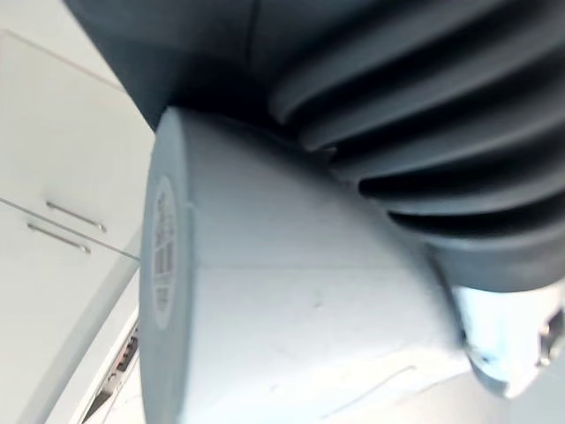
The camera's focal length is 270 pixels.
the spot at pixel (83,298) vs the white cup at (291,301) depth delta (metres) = 0.50
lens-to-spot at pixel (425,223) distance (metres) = 0.07
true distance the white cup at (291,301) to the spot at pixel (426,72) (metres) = 0.05
